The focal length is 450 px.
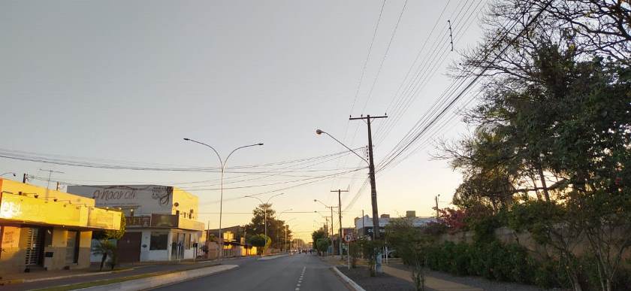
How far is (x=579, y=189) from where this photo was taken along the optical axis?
9961mm

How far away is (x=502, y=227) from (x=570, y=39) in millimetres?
11678

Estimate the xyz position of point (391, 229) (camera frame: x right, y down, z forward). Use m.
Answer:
(3.30, 3.64, 19.45)

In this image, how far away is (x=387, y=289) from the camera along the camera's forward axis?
17.4 m

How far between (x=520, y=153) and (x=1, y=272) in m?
28.9

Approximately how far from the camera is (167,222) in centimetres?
5369

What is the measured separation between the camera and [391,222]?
78.2ft

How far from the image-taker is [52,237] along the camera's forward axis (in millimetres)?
32750

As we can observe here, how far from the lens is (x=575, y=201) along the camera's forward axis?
9391mm

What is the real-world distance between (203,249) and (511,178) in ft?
222

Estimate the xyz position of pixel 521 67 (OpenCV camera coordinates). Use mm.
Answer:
(6937, -2628, 15125)

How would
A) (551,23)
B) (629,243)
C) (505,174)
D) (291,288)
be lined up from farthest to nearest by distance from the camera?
1. (291,288)
2. (505,174)
3. (551,23)
4. (629,243)

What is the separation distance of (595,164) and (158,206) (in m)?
58.7

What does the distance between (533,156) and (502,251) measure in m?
8.37

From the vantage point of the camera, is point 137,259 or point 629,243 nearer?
point 629,243

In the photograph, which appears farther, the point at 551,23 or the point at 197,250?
the point at 197,250

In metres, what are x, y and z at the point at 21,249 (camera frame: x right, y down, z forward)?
(-18.95, 6.68, 28.97)

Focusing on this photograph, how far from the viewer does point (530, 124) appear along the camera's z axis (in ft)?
35.9

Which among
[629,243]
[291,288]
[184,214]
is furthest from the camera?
[184,214]

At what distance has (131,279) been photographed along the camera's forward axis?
2034cm

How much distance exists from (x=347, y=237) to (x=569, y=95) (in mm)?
25570

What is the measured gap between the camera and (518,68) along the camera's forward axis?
15.4 metres
